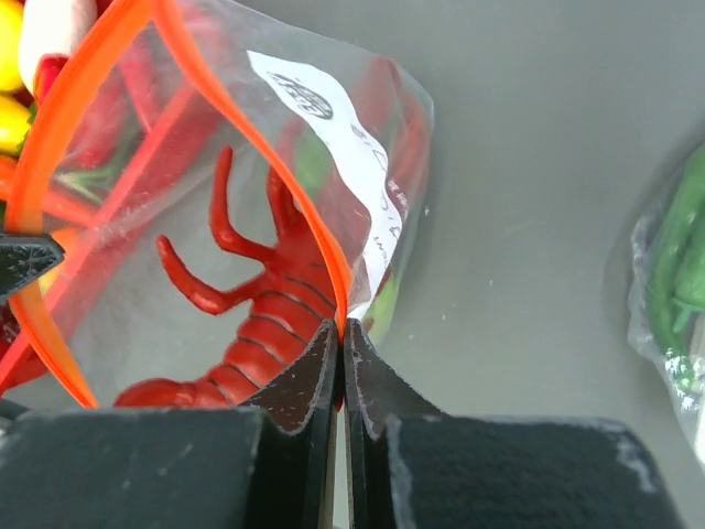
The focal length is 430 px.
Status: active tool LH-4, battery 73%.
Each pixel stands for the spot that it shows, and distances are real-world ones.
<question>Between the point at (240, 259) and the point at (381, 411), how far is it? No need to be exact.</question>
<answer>approx 14 inches</answer>
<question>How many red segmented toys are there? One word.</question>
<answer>One</answer>
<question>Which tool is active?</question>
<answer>The active tool is LH-4.</answer>
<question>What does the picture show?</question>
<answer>A dark gripper is at the orange edge of a clear plastic bag holding a red segmented toy, with colorful items at the upper left and a wrapped green item at the right on a gray surface.</answer>
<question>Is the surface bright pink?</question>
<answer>No, the surface is gray.</answer>
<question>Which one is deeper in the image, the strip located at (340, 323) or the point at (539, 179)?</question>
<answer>Looks like the point at (539, 179).</answer>
